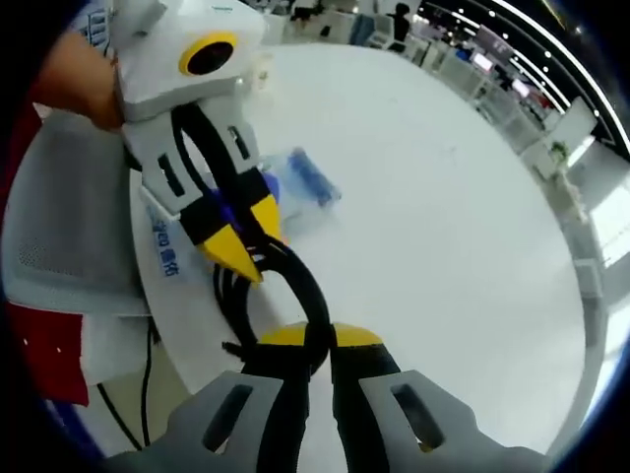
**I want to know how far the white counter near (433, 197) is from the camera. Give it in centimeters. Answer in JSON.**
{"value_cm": 28.8}

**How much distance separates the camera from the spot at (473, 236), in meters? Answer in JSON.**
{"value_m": 0.272}

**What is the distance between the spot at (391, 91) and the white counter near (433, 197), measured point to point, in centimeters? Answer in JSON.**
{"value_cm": 37.5}

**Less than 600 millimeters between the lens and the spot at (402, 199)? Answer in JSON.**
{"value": true}

